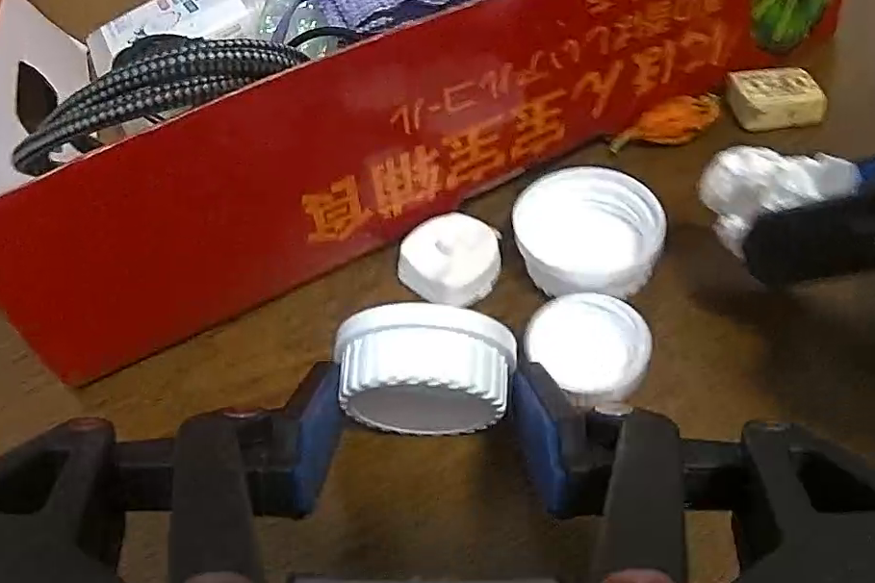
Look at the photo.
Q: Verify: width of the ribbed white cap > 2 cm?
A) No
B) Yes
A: B) Yes
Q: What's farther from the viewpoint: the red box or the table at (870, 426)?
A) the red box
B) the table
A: A) the red box
